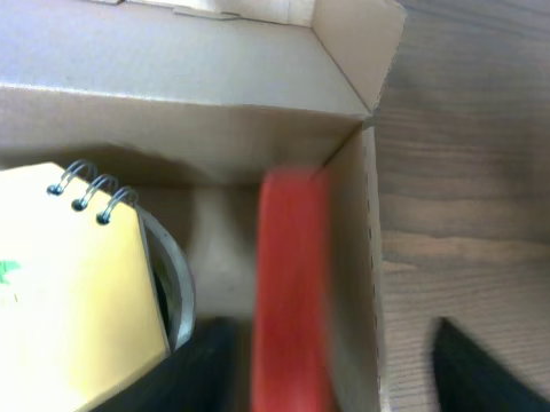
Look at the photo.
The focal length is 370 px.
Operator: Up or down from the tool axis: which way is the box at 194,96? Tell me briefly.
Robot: Shift up.
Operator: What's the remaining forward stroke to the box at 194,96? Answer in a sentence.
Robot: Measured along the approach axis, the fingertips are short of the box at 194,96 by 57 millimeters.
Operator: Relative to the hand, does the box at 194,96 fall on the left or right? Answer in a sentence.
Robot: To center on the box at 194,96, the arm must translate left.
